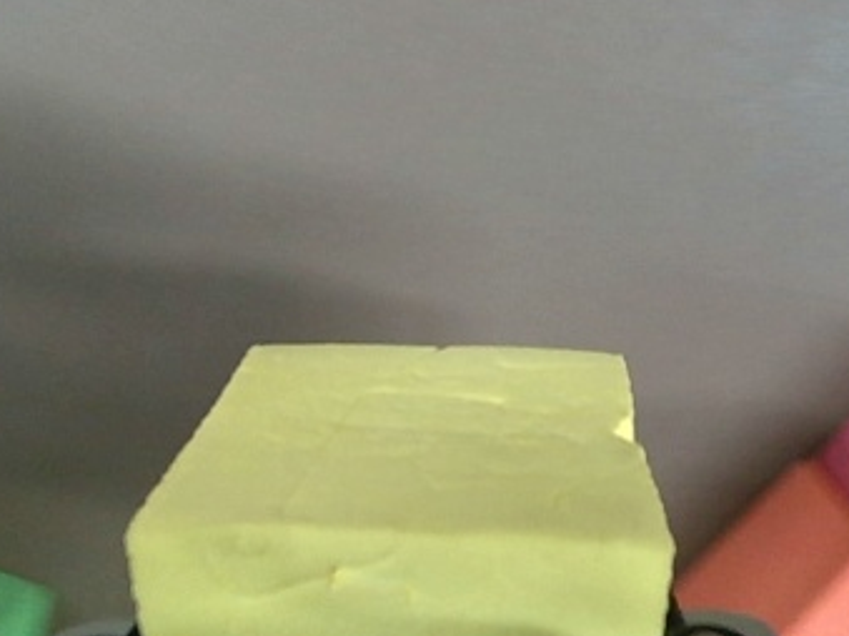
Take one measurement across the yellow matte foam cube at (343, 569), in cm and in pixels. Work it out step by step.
True size ≈ 5.8 cm
Edge pixels: (131, 569), (669, 569)
Apparent size = 669 - 131 = 538 px
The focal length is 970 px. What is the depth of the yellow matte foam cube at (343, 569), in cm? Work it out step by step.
Distance from the camera = focal length · true size / apparent size = 970 · 5.8 / 538 = 10.5 cm
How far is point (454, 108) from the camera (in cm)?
27.8
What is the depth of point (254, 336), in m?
0.285
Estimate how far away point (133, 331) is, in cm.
28.5
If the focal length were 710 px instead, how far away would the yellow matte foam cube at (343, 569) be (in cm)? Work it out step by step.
Distance from the camera = focal length · true size / apparent size = 710 · 5.8 / 538 = 7.7 cm
